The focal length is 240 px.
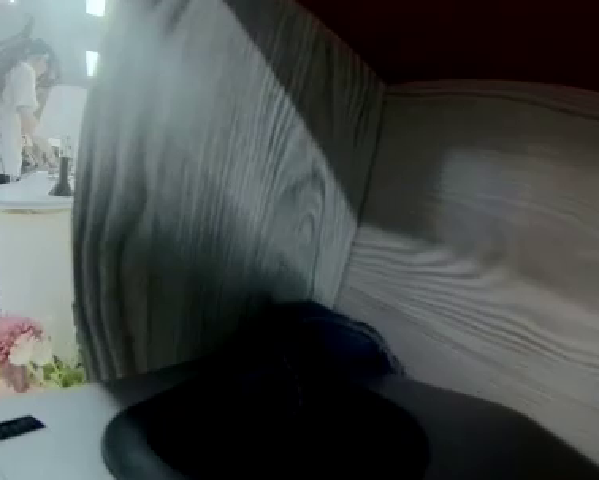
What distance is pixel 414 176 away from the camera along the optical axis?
12.1cm

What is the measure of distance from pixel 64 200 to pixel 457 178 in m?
0.958

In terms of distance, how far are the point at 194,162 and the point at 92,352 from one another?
0.072 m

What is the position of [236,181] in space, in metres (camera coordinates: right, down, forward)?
(-0.022, -0.020, 0.080)

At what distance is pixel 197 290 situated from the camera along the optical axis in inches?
3.18

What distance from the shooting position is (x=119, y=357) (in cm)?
6.5

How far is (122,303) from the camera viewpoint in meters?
0.062

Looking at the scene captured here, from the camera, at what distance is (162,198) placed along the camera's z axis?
0.063 m

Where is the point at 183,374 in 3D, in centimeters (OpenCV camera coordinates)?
(-3.9, 4.7, 7.1)

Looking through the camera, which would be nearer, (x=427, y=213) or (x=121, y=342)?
(x=121, y=342)

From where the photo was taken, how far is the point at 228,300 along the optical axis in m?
0.092

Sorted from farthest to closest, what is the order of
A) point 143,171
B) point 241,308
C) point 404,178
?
point 404,178 > point 241,308 > point 143,171

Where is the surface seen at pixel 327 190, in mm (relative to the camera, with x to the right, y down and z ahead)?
(14, -24, 115)

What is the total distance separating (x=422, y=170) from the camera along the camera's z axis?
11.8 cm

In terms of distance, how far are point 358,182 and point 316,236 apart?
0.041 m

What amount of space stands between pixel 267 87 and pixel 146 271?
75 mm

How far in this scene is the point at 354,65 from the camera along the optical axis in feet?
0.341

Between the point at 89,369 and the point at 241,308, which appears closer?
the point at 89,369

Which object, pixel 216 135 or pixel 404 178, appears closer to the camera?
pixel 216 135

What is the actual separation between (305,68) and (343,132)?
0.036 m

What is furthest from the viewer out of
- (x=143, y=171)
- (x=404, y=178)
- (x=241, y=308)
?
(x=404, y=178)

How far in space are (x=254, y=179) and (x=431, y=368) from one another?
0.125 m

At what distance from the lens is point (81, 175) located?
0.046 m
